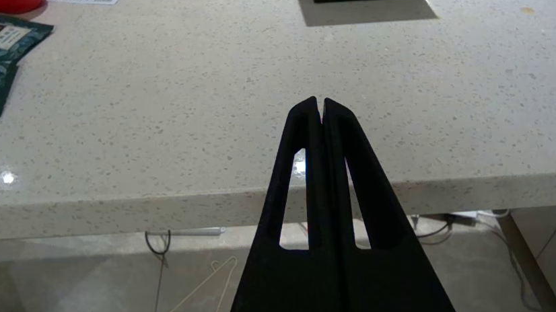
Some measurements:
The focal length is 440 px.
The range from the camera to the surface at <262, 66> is 41.1 cm.
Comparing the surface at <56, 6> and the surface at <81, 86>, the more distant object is the surface at <56, 6>.
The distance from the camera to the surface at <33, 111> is 37.0 cm.
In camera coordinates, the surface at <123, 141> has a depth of 34.1 cm.
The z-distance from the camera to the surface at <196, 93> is 38.3 cm.
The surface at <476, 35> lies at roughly 44.4 cm from the camera.
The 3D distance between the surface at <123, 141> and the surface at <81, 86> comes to 9.3 cm.
